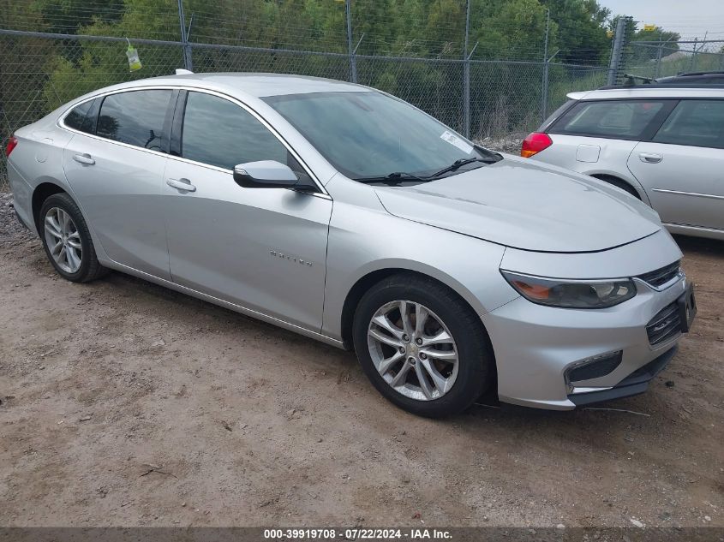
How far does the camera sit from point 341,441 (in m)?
3.03

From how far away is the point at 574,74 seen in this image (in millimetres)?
16156

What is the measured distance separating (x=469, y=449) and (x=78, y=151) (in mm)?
3379

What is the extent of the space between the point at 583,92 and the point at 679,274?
3.80 meters

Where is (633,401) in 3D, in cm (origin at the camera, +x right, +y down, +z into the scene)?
(146, 70, 341)

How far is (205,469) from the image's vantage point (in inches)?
111

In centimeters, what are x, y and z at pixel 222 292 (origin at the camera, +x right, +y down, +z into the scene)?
(-85, 13, 383)

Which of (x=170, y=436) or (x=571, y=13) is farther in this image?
(x=571, y=13)

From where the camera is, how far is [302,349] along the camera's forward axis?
3.95 m

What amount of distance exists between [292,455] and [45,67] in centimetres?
1031

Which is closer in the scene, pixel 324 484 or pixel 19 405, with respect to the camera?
pixel 324 484

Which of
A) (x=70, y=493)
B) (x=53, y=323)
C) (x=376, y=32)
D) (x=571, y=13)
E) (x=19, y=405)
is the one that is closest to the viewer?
(x=70, y=493)

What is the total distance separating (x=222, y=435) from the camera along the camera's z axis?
308 cm

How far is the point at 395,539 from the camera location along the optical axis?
243 cm

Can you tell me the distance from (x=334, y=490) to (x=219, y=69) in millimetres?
8923

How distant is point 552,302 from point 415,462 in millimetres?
945

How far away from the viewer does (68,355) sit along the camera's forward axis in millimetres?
3875

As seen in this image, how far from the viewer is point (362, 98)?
416 centimetres

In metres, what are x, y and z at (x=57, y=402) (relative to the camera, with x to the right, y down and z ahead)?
(-1.62, 0.70, 3.36)

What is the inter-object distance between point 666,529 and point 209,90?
3.34m

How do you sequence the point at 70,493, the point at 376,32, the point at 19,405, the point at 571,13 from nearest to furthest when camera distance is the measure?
the point at 70,493 → the point at 19,405 → the point at 376,32 → the point at 571,13

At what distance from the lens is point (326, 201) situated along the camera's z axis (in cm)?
330

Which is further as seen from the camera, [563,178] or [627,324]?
[563,178]
